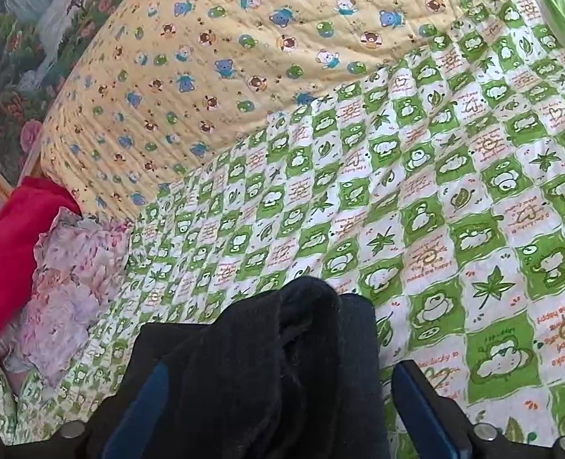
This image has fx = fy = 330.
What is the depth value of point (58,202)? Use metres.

0.711

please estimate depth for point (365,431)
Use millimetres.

131

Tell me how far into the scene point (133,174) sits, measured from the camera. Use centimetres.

68.5

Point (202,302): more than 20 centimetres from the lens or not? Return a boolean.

true

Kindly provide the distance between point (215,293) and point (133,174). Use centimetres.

43.6

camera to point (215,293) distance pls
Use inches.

15.5

